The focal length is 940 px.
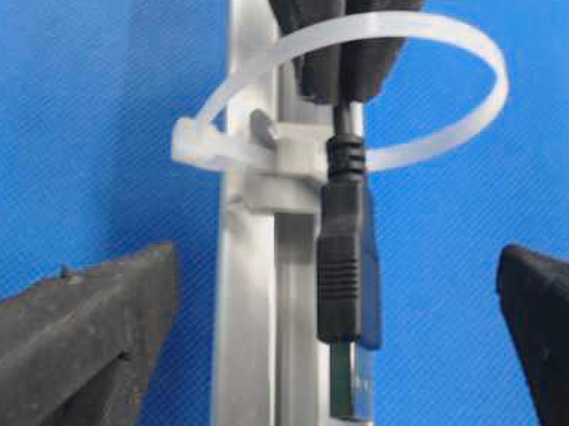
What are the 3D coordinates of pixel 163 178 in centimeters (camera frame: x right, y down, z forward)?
(-2.8, -0.8, 22.0)

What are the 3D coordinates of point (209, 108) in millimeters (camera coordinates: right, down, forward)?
(-14, -20, 177)

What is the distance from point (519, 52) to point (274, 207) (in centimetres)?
10.1

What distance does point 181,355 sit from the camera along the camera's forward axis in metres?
0.199

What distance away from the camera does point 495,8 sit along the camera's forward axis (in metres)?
0.260

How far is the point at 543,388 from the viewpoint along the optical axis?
13.6cm

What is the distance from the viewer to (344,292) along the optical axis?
0.157 metres

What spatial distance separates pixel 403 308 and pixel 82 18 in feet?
0.358

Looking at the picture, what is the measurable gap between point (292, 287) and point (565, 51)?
11.7 centimetres

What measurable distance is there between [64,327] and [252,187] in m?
0.085

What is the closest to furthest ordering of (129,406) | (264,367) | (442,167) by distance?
(129,406), (264,367), (442,167)

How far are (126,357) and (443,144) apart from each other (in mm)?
78

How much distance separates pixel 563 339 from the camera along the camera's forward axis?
0.123 meters

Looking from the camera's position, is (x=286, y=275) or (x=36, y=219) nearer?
(x=286, y=275)

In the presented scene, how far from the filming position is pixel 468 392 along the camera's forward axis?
8.00 inches

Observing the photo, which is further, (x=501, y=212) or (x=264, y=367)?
(x=501, y=212)

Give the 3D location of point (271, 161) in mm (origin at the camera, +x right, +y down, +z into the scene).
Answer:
(-2, -10, 188)

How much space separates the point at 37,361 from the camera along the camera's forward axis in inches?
3.98

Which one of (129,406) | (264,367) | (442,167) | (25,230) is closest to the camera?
(129,406)

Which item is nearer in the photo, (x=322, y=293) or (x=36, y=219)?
(x=322, y=293)

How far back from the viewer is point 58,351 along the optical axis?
106 mm

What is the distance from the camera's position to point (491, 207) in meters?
0.227

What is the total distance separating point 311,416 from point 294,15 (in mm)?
72
